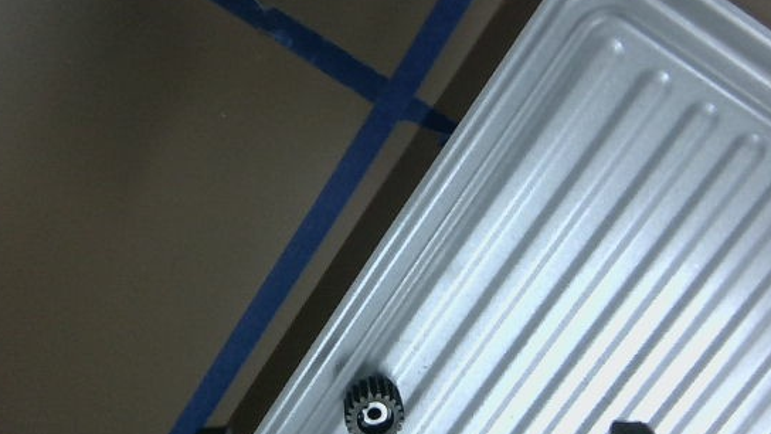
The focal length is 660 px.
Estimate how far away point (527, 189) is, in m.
0.230
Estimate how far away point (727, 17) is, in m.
0.213
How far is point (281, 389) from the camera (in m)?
0.249
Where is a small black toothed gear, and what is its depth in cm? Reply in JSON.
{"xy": [373, 403], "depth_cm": 23.6}
